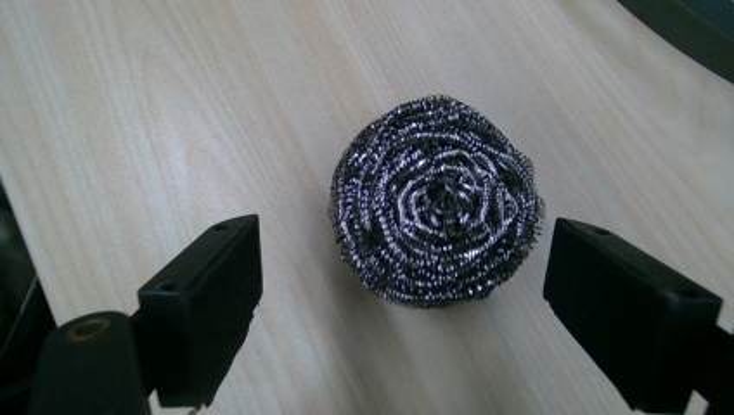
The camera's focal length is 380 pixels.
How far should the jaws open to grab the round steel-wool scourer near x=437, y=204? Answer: 55 millimeters
